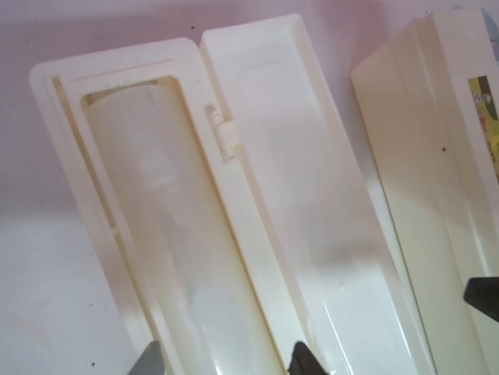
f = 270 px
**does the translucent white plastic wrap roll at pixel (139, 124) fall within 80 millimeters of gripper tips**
nope

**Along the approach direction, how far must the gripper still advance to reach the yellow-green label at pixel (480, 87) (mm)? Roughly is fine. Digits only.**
188

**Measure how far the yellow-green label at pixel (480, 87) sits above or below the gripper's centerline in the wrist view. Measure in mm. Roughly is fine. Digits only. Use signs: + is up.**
65

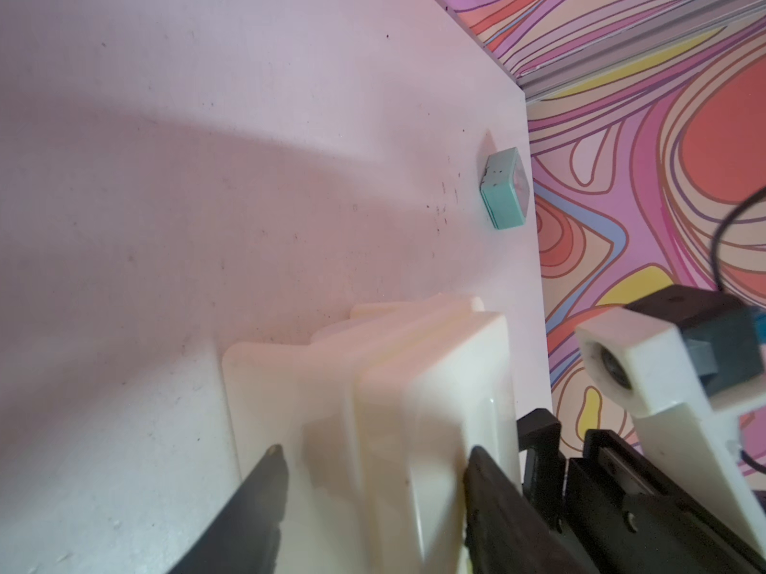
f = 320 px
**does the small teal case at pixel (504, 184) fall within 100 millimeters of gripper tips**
nope

